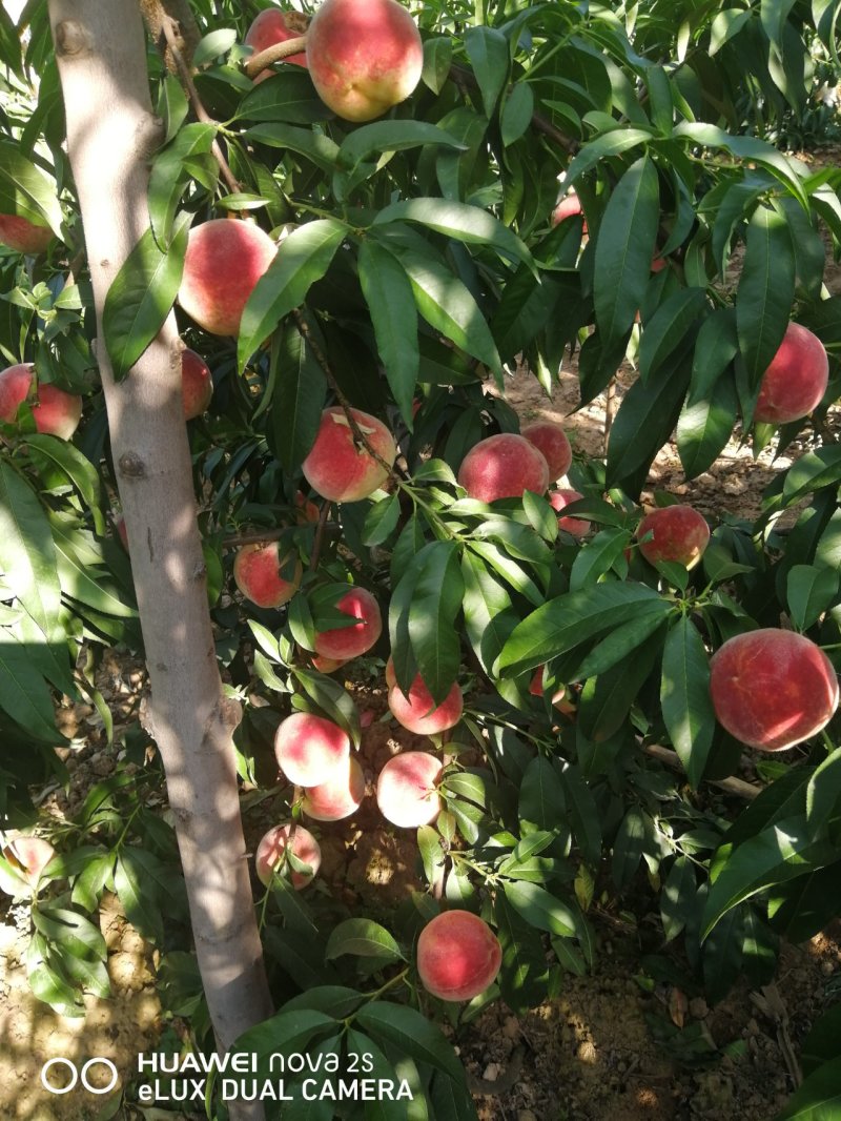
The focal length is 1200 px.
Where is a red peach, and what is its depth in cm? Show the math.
Location: (223, 271)
Opposite edges: (204, 328), (241, 221)
Apparent size = sqrt((241 - 204)^2 + (328 - 221)^2) = 113 px
Actual size: about 7.5 cm
Distance from the camera = focal length * actual size / apparent size = 1200 * 7.5 / 113 = 79.6 cm
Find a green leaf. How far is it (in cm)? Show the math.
Location: (765, 289)
Opposite edges: (756, 386), (772, 208)
Apparent size = sqrt((772 - 756)^2 + (386 - 208)^2) = 179 px
Actual size: about 11.0 cm
Distance from the camera = focal length * actual size / apparent size = 1200 * 11.0 / 179 = 73.7 cm
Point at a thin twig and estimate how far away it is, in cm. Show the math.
Location: (199, 104)
Opposite edges: (165, 19), (234, 191)
Apparent size = sqrt((234 - 165)^2 + (191 - 19)^2) = 185 px
Actual size: about 12.2 cm
Distance from the camera = focal length * actual size / apparent size = 1200 * 12.2 / 185 = 79.1 cm
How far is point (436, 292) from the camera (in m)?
0.729
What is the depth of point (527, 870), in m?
1.021
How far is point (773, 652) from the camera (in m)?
0.786
